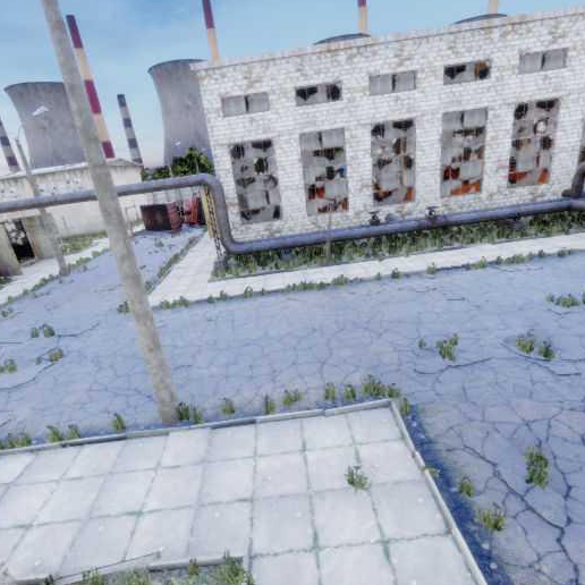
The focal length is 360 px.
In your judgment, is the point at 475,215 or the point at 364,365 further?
the point at 475,215

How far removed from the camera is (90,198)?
1969 cm

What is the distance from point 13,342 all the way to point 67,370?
15.5ft

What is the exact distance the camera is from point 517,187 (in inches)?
1002

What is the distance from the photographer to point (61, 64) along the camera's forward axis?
606cm

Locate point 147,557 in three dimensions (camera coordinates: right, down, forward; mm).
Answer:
(-2177, 3984, 5177)

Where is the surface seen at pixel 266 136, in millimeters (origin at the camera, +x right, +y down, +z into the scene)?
(-1652, -9750, 23341)

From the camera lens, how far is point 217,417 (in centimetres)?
839

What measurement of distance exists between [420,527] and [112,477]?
5741 mm

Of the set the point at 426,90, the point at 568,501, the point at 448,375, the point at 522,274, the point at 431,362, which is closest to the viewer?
the point at 568,501

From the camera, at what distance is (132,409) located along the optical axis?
29.8ft

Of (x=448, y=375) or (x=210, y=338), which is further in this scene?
(x=210, y=338)

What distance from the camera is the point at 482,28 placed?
22.3 m

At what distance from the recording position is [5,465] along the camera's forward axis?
7569 millimetres

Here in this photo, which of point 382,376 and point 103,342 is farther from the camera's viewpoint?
point 103,342

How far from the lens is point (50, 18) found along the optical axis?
5.86m

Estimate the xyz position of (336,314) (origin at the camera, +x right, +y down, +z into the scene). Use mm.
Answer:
(1576, 841, 13321)

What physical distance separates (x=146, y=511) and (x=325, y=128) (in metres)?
22.8

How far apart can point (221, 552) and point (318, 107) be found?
23.5m

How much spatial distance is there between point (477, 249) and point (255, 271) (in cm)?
1159

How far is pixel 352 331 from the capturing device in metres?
11.9

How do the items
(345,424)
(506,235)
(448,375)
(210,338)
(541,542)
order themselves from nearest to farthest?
1. (541,542)
2. (345,424)
3. (448,375)
4. (210,338)
5. (506,235)

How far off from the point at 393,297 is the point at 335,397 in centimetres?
684
